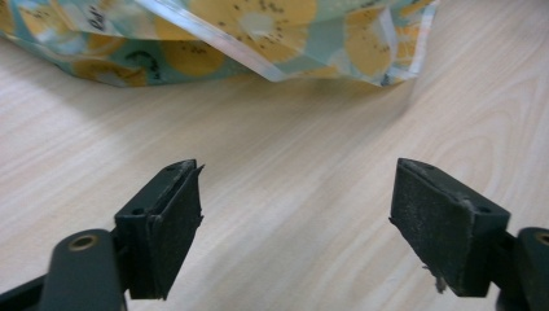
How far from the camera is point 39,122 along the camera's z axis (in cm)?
17.5

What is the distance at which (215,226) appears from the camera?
141 mm

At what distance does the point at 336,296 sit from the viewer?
0.126 m

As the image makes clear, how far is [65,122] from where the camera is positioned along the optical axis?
0.175m

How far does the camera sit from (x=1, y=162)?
158mm

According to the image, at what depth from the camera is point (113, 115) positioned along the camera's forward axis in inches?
7.15

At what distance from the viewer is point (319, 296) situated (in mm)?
126

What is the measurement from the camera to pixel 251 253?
0.134 m

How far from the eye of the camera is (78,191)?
0.150 m
